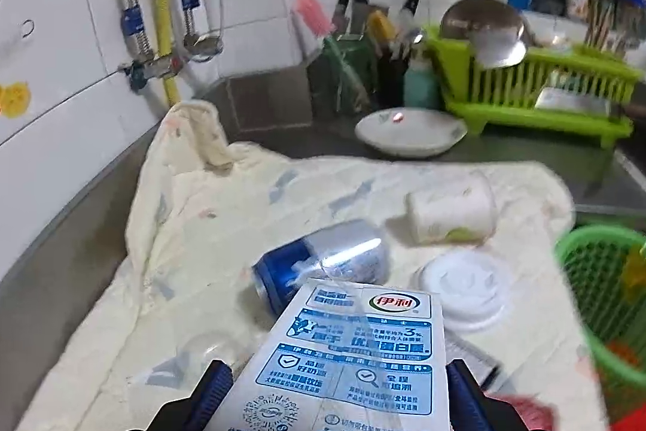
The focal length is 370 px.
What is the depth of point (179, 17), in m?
0.450
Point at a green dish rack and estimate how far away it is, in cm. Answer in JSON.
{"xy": [535, 85], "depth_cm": 51.0}
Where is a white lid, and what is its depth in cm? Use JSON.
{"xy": [461, 285], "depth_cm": 31.3}
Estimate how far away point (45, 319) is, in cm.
28.1
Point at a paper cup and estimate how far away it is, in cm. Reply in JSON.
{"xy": [449, 211], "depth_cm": 34.7}
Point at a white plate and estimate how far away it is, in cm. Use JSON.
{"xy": [410, 133], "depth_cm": 60.4}
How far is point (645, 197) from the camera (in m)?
0.439
